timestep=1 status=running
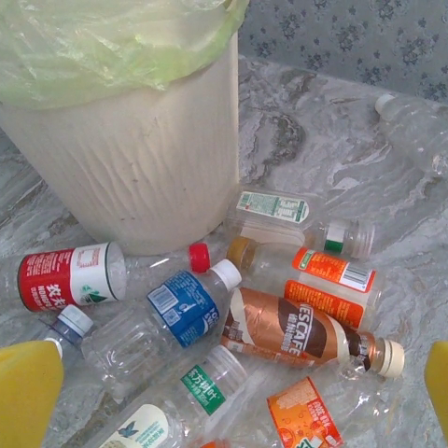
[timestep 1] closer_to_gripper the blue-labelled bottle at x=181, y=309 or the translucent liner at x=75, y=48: The translucent liner.
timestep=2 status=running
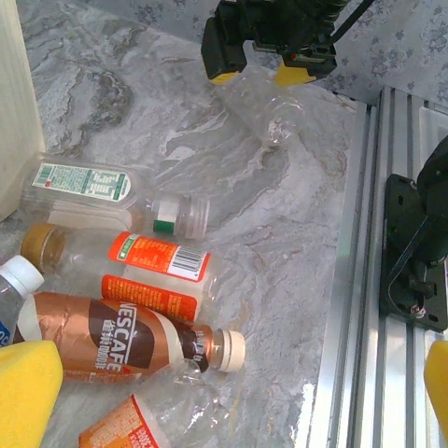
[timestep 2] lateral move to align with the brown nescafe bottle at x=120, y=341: 8.2 cm to the left.
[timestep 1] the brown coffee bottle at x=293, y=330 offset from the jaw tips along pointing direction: 17.8 cm.
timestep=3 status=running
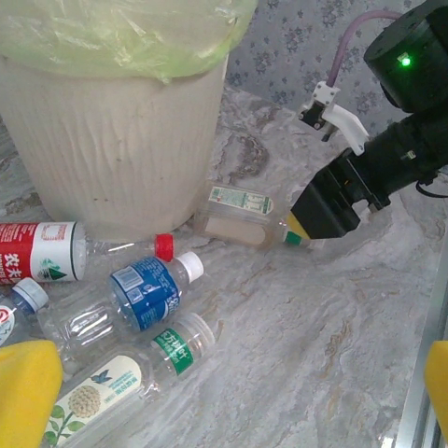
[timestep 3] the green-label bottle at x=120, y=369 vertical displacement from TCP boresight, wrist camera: 15.9 cm down.
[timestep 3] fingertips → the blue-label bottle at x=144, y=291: 26.3 cm.
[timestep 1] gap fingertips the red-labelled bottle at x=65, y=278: 32.1 cm.
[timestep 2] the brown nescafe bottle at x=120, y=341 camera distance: 24.8 cm.
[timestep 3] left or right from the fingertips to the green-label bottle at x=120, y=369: Left.
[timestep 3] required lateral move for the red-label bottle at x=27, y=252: Left.
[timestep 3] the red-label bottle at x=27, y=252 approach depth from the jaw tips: 23.7 cm.
